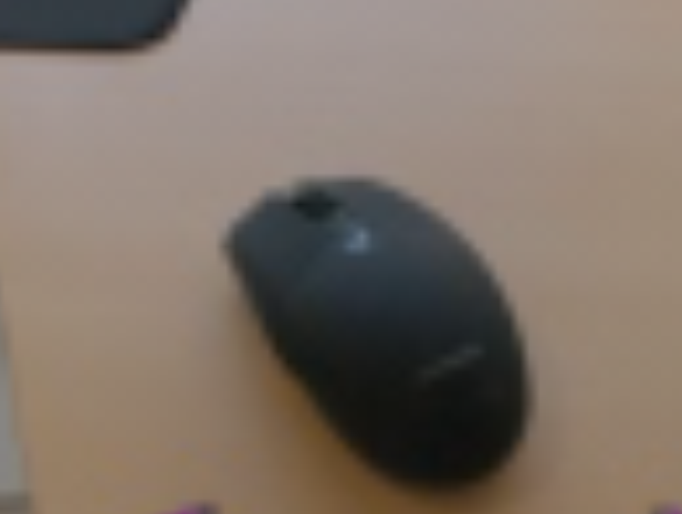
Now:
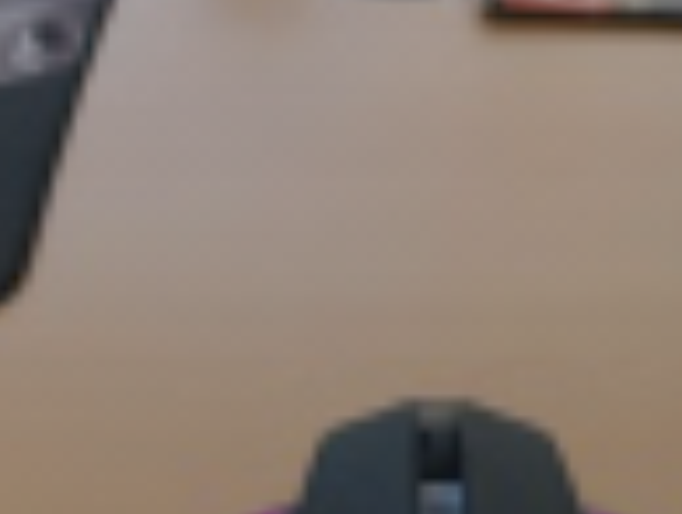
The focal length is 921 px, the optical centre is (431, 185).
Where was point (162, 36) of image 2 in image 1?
out of view
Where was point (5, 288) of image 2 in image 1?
[155, 36]
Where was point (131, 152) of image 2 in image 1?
out of view
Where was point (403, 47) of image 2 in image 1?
out of view
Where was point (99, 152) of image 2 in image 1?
out of view
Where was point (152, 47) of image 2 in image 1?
out of view
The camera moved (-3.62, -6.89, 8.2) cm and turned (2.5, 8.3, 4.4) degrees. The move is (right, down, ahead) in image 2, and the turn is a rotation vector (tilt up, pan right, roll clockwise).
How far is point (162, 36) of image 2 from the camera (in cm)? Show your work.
Same point in image 1: out of view, so can't triangulate
Depth by eye ≈ 39.3 cm
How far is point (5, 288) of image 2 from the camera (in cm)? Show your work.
Same point in image 1: (155, 36)
Lens distortion: too large to triangulate
Depth by eye ≈ 27.3 cm
